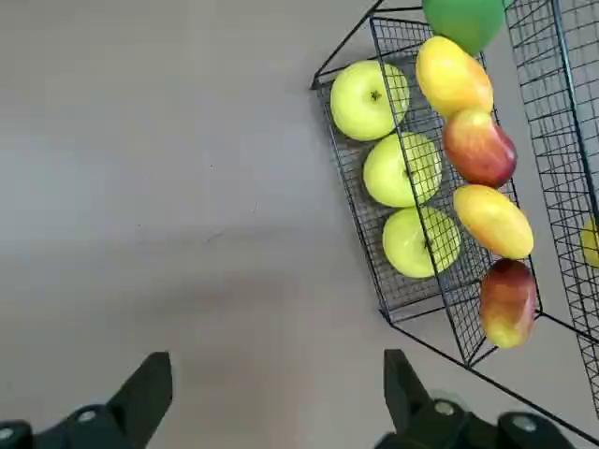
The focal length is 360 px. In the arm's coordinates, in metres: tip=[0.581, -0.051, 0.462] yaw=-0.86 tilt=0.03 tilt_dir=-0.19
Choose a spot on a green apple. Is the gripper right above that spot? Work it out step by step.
Green apple: at (386, 168)
Spot straight below the gripper: (289, 233)
Offset right in the image ≈ 0.136 m
Offset up in the image ≈ 0.099 m
Image right, in the arm's axes = (cos(yaw), sin(yaw)) = (cos(-0.86), sin(-0.86)) = (0.652, -0.758)
Image up, in the arm's axes = (-sin(yaw), cos(yaw)) = (0.758, 0.652)
Move = offset right × image right + offset up × image up = 0.136 × (0.652, -0.758) + 0.099 × (0.758, 0.652) = (0.164, -0.039) m
Target = tip + move = (0.581, -0.051) + (0.164, -0.039) = (0.745, -0.090) m
Length of the move = √(0.164² + (-0.039)²) = 0.169 m
Lined up (within 0.02 m)? 0.169 ≥ 0.02, so no
